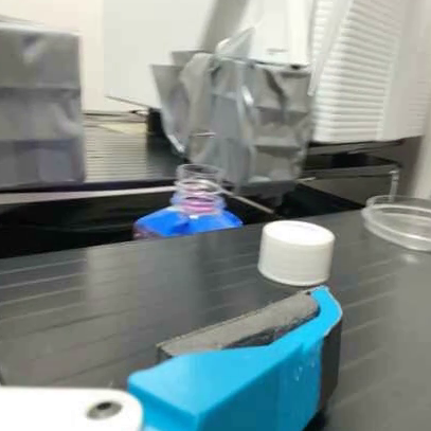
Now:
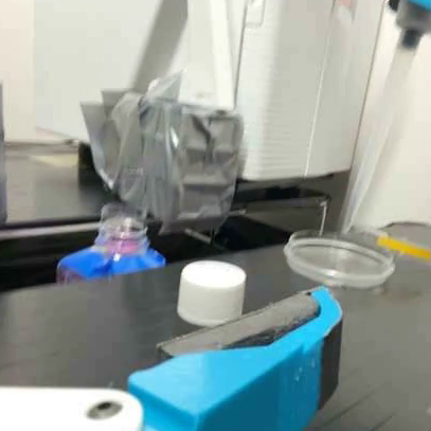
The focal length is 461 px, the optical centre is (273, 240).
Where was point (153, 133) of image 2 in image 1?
[224, 93]
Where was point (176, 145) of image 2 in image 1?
[248, 103]
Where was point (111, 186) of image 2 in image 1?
[181, 151]
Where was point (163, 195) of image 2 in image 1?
[235, 157]
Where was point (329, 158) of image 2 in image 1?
[404, 121]
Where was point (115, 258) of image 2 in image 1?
[192, 218]
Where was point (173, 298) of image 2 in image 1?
[252, 257]
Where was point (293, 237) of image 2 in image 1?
[371, 201]
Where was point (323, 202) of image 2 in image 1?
[393, 171]
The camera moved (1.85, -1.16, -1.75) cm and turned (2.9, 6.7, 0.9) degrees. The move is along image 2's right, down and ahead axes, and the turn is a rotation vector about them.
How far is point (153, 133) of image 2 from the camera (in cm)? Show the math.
In image 1: (224, 93)
Lens distortion: small
With the camera's turn undone = (224, 93) rotated by (-2.9, -6.7, -0.9) degrees = (168, 117)
Parallax in y = 117 − 133 = -16 px
Pixels from centre = 117 − 240 = -123 px
Depth = (focal length × move down − pixels from centre × move ahead) ÷ parallax = (461 × (-1.16) − (-123) × (-1.75)) ÷ (-16) = (-534.76 − 215.25) ÷ (-16) = -750.01 ÷ (-16) = 46.9 cm
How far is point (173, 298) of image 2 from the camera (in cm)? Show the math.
In image 1: (252, 257)
Lens distortion: small
With the camera's turn undone = (252, 257) rotated by (-2.9, -6.7, -0.9) degrees = (198, 282)
Parallax in x = 198 − 173 = 25 px
Pixels from centre = 198 − 273 = -75 px
Depth = (focal length × move right − pixels from centre × move ahead) ÷ parallax = (461 × 1.85 − (-75) × (-1.75)) ÷ 25 = (852.85 − 131.25) ÷ 25 = 721.6 ÷ 25 = 28.9 cm
